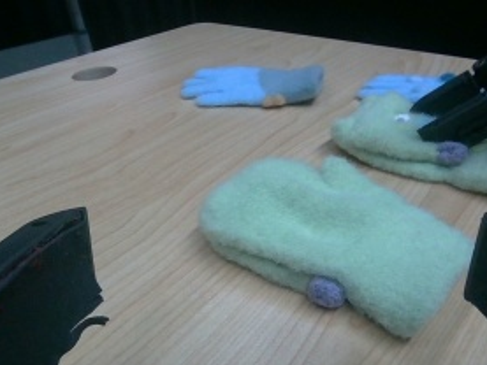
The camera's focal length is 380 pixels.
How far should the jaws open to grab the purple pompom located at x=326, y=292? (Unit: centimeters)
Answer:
1.4 cm
